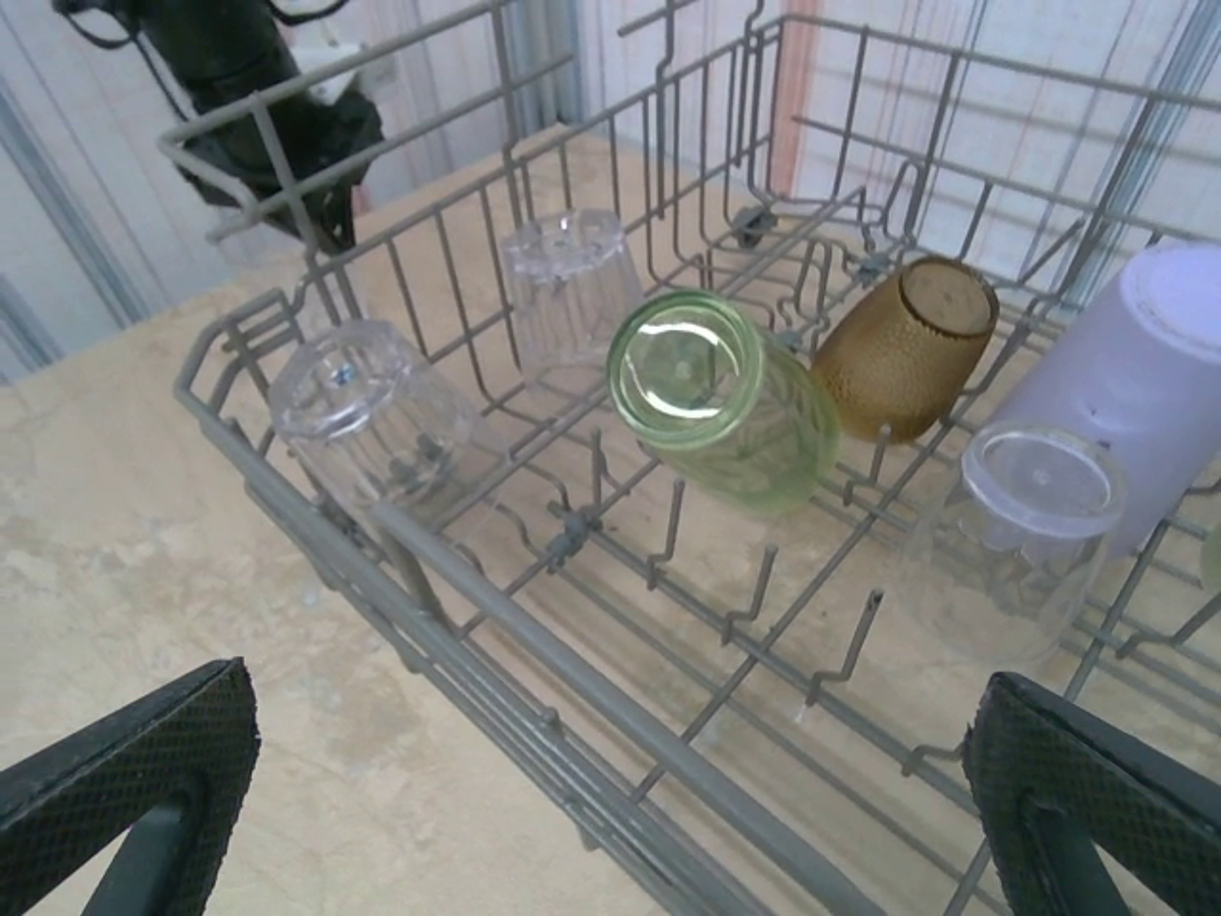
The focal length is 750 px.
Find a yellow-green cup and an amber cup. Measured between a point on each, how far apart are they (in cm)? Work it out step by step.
Yellow-green cup: at (716, 401), depth ≈ 27.6 cm
Amber cup: at (918, 344), depth ≈ 34.6 cm
Gap across the image ≈ 10.9 cm
Depth gap = 34.6 − 27.6 = 7.0 cm
Distance = √(gap across the image² + depth gap²) = √(10.9² + 7.0²) = 13.0 cm
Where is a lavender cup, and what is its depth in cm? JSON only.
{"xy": [1145, 363], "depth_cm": 26.7}
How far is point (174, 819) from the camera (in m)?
0.08
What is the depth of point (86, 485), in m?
0.48
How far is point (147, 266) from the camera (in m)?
0.64
